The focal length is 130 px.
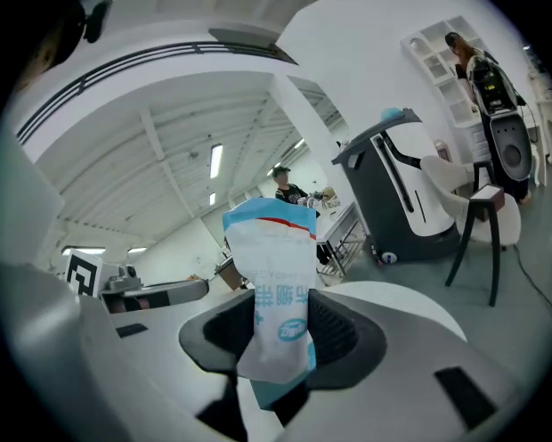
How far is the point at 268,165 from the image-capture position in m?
5.189

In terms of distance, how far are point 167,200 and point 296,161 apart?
469.1 cm

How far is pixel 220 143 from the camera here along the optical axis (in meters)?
2.060

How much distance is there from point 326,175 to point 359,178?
2.385 ft

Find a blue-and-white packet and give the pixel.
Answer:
(272, 262)

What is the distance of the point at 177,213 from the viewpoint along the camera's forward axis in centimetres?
375.6

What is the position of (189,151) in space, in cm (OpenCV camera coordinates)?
(-157.4, -124.2, 207.0)

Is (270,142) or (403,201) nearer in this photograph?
(403,201)

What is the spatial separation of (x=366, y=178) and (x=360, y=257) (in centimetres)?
94.3

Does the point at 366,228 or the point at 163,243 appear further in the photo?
the point at 163,243

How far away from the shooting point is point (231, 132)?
2339 mm

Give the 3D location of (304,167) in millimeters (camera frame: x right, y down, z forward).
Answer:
(1154, -2185, 5156)

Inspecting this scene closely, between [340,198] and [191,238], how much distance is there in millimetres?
4653

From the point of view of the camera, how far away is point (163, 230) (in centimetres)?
379.4

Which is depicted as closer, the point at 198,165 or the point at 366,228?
the point at 366,228

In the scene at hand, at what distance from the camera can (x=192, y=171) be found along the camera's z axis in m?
2.676

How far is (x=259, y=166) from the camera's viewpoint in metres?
5.138

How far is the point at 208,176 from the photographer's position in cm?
341.5
